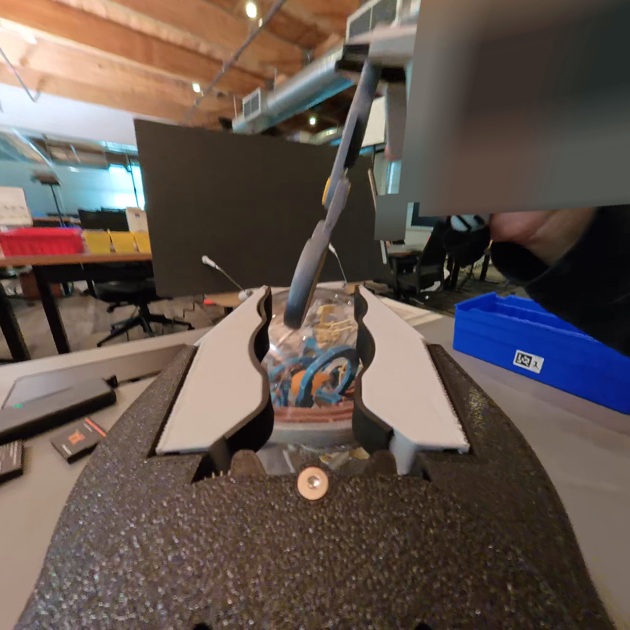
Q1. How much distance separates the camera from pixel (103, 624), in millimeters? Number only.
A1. 37

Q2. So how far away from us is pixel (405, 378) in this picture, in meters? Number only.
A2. 0.080

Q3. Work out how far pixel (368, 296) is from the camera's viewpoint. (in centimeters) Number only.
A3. 12.1

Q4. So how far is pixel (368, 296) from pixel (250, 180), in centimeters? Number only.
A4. 44.7

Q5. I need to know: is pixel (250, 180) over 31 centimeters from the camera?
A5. yes

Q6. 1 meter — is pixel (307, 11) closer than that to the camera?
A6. no

